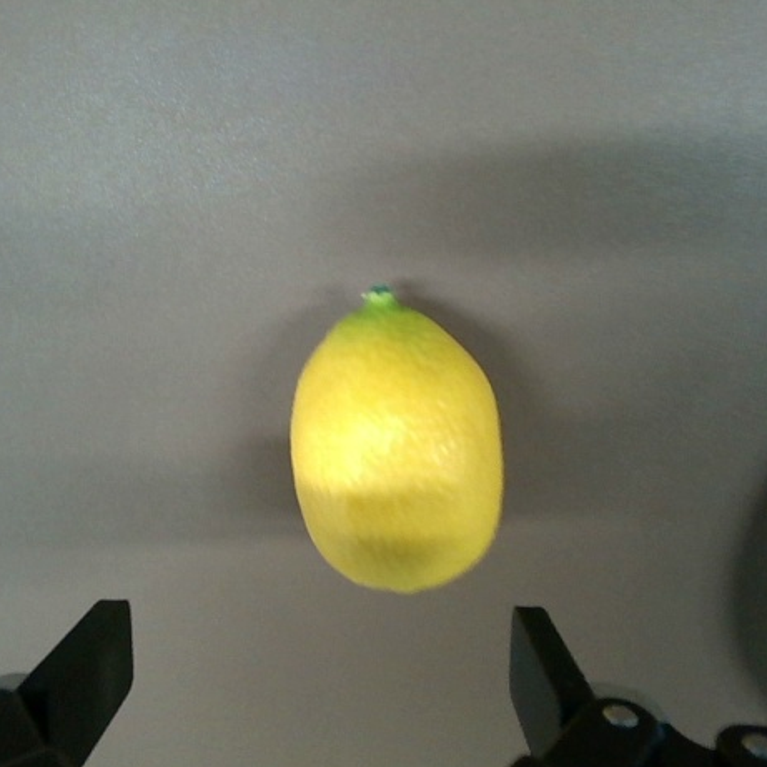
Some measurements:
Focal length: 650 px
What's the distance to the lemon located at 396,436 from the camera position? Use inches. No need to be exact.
Approx. 7 in.

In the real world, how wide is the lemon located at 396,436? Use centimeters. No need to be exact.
Approx. 6 cm.

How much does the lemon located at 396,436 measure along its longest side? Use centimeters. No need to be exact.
Approx. 9 cm.

